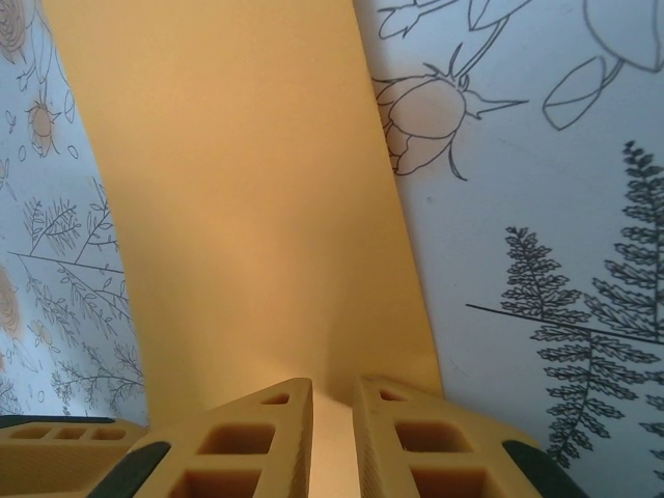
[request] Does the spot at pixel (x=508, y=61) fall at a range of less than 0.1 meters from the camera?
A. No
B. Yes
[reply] B. Yes
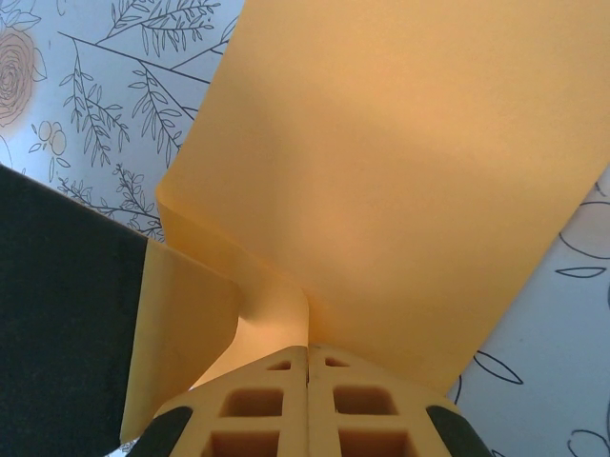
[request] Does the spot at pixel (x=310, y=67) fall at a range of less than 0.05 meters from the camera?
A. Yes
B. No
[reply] B. No
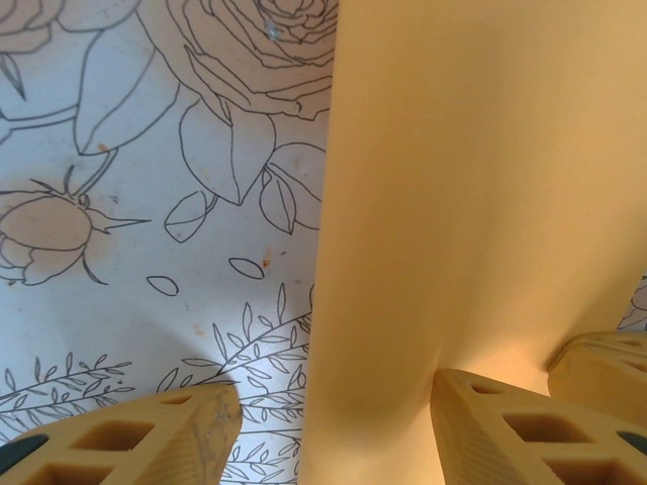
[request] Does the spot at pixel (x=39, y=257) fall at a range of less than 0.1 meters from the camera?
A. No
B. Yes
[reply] B. Yes
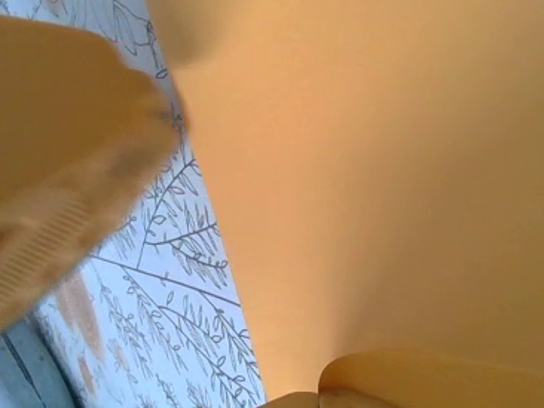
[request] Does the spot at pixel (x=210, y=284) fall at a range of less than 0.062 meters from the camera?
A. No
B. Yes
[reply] A. No
